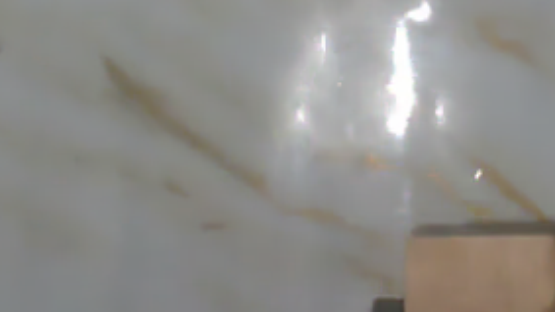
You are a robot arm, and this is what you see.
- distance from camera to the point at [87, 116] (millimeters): 413
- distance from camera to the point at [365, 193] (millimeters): 386
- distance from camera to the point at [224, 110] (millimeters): 399
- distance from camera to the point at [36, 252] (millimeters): 419
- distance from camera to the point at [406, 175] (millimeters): 382
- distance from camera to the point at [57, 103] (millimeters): 415
